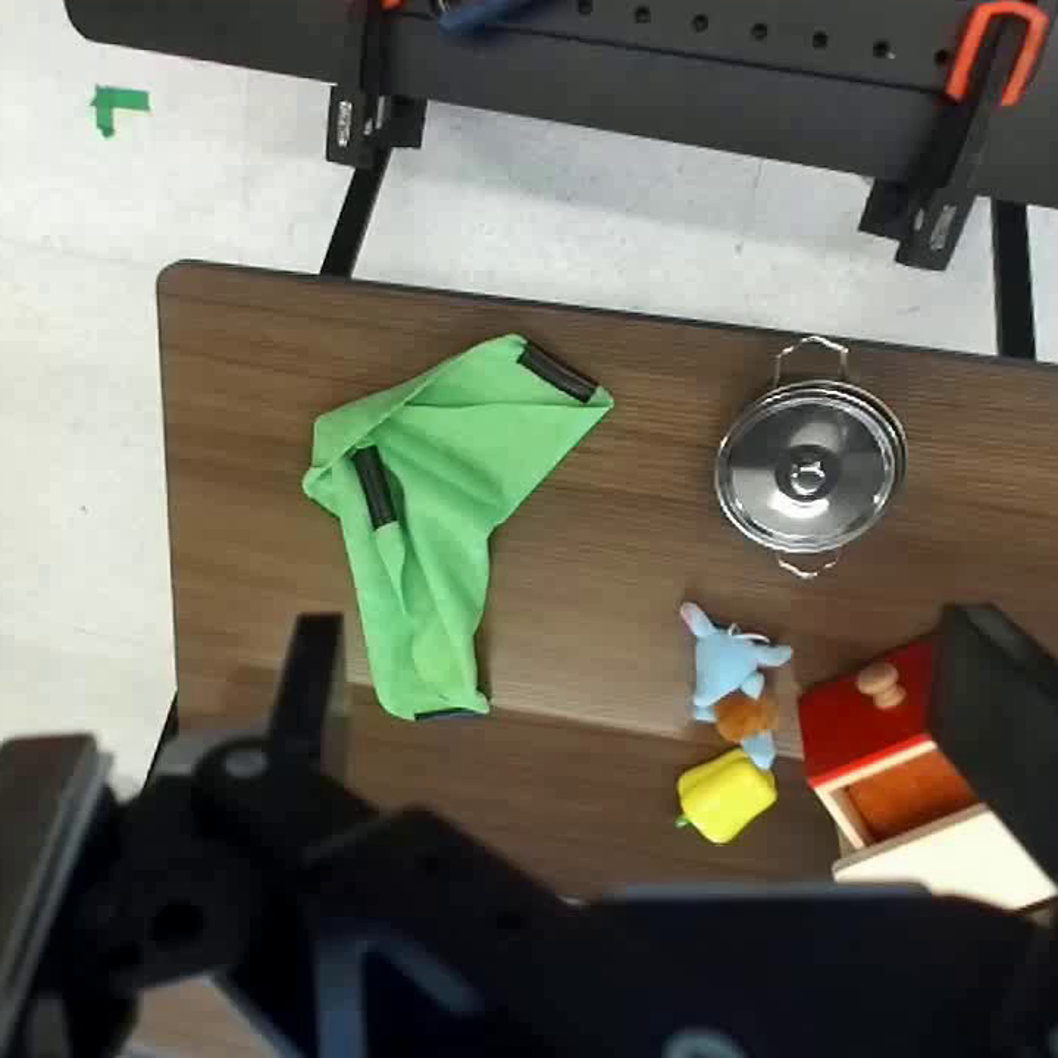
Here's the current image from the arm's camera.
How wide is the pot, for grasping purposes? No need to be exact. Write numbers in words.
ninety-six millimetres
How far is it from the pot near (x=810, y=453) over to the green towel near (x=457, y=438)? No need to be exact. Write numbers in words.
two hundred eight millimetres
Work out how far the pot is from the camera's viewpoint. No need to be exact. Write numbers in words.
five hundred ninety-one millimetres
